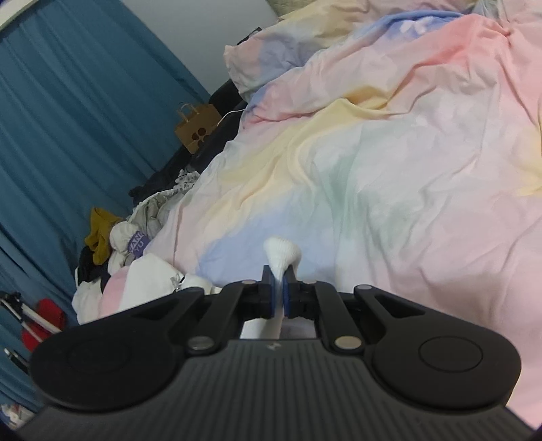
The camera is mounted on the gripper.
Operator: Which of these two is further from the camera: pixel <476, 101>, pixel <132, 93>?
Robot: Pixel <132, 93>
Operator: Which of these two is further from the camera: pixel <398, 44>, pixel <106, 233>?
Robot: Pixel <106, 233>
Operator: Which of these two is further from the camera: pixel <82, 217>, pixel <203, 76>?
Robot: Pixel <203, 76>
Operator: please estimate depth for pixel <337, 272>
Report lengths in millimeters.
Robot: Approx. 256 mm
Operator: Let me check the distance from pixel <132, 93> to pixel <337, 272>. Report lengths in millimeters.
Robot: Approx. 1871 mm
